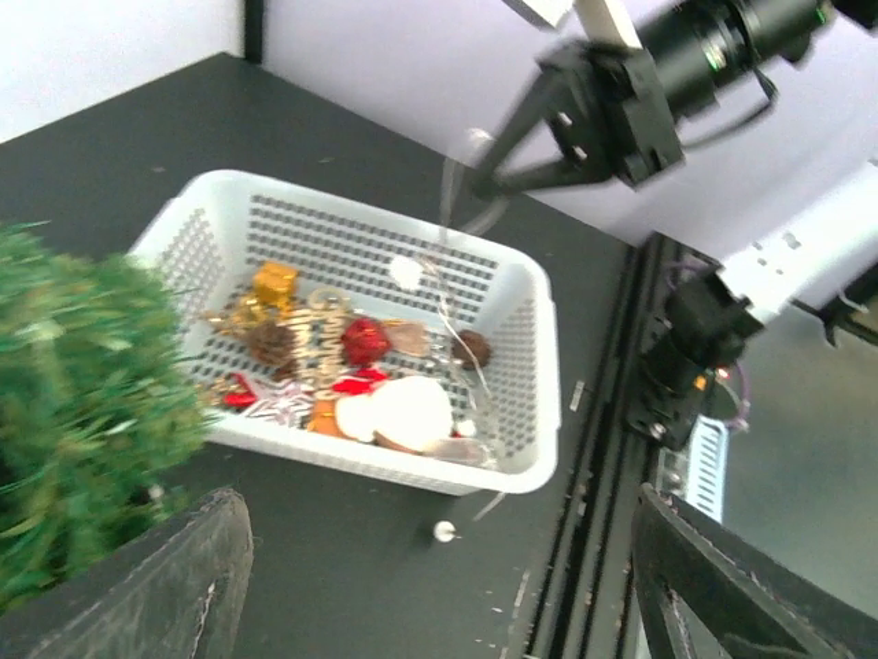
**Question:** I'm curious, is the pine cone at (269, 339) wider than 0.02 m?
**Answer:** yes

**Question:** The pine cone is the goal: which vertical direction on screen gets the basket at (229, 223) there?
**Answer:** down

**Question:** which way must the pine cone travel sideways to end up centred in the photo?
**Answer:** right

